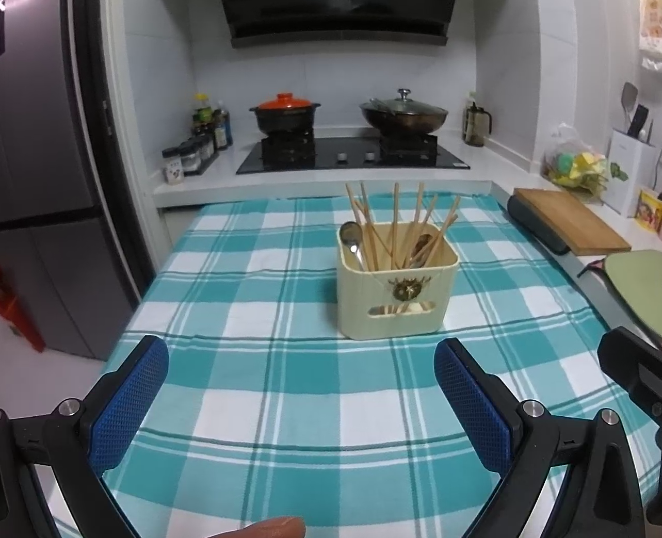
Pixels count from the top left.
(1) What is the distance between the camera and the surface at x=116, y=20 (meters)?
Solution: 0.483
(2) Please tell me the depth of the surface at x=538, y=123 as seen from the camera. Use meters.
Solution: 0.820
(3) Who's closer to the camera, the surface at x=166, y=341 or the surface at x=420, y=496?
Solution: surface at x=420, y=496
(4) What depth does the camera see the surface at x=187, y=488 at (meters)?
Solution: 0.261
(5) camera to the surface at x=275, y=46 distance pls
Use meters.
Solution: 1.062
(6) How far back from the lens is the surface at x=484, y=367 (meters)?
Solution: 0.402
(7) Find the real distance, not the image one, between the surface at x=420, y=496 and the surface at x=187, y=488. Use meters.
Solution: 0.248
